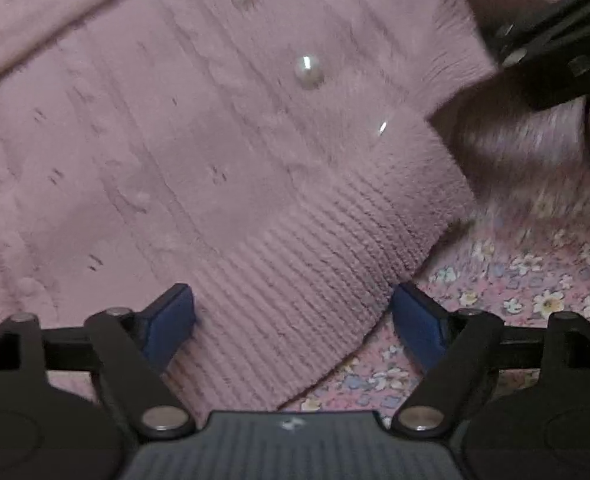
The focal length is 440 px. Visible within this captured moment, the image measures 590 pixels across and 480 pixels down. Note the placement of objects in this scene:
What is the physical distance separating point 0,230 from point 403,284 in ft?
0.615

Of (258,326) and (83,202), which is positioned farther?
(83,202)

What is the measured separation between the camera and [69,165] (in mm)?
196

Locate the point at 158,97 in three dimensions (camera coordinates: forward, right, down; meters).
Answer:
(0.205, -0.069, -0.070)

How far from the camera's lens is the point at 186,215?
18.0 cm

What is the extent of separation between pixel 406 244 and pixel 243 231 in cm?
6.5

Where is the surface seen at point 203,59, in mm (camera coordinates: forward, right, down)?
(210, -47, -92)

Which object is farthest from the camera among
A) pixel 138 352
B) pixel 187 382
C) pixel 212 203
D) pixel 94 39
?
pixel 94 39

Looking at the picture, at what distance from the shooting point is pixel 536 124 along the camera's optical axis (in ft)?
0.576

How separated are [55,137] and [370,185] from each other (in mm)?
167

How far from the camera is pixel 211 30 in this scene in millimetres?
216

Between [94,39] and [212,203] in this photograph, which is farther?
[94,39]

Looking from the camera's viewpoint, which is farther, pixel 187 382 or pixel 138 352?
pixel 187 382

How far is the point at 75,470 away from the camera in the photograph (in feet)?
0.161

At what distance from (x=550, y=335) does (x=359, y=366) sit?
74 millimetres

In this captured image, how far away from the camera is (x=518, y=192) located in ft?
0.547

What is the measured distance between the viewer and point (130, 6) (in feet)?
0.775

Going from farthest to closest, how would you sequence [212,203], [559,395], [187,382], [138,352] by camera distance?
[212,203]
[187,382]
[138,352]
[559,395]

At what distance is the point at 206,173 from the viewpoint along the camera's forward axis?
0.186 m

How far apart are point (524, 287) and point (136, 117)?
7.51 inches

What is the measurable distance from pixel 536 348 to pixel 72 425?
3.75 inches

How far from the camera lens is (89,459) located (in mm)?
51

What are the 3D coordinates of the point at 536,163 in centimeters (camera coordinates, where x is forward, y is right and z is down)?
(17.0, 10.6, -3.1)
